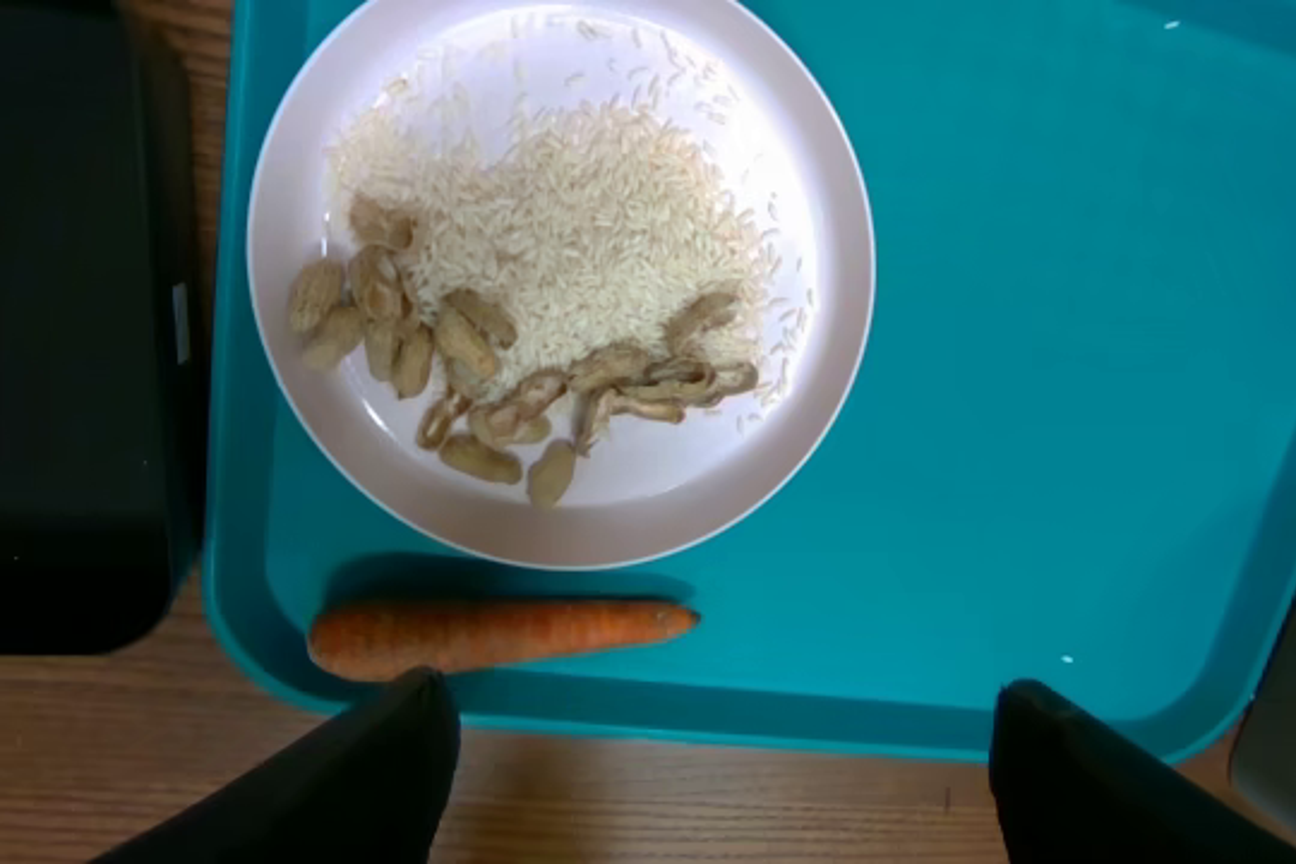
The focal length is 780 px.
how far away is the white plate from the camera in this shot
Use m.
That's 0.275 m.
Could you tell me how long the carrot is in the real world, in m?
It's 0.119 m long.
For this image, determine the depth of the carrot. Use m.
Its depth is about 0.252 m.
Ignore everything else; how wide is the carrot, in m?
Probably around 0.020 m.
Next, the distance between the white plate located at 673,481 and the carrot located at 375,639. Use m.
I get 0.110 m.
